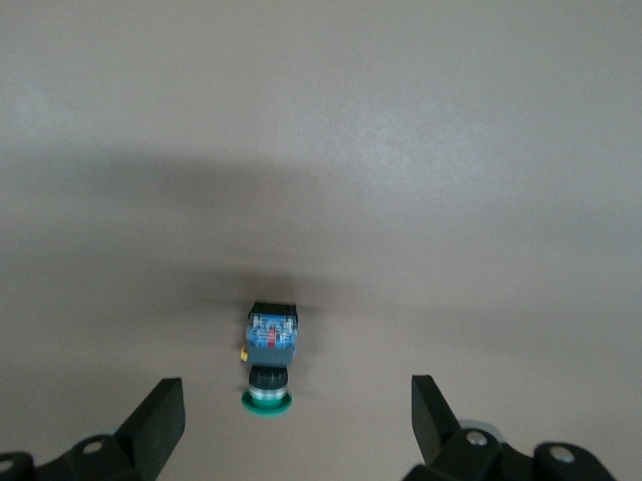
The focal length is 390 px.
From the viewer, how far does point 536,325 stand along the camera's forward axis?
1.019 ft

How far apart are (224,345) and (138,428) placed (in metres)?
0.198

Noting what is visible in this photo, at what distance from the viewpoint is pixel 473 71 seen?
270 mm

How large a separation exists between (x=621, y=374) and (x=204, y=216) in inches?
14.29

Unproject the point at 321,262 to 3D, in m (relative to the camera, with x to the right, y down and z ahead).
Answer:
(-0.002, 0.015, 0.297)

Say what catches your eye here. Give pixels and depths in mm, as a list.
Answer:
- button (269, 353): 281 mm

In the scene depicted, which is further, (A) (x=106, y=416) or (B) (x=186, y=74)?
(A) (x=106, y=416)

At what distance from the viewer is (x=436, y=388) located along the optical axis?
0.135 m

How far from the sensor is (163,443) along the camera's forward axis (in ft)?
0.423

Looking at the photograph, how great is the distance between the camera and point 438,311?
1.006 ft

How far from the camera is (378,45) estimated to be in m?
0.265

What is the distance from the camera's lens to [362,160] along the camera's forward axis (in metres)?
0.281

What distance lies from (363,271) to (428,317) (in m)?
0.065

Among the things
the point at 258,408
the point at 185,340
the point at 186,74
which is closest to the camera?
the point at 186,74

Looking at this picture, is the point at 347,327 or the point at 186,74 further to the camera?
the point at 347,327

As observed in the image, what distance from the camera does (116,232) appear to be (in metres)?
0.289

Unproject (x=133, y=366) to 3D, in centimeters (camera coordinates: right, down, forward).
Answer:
(-15.3, 10.0, 31.1)

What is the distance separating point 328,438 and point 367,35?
316 millimetres
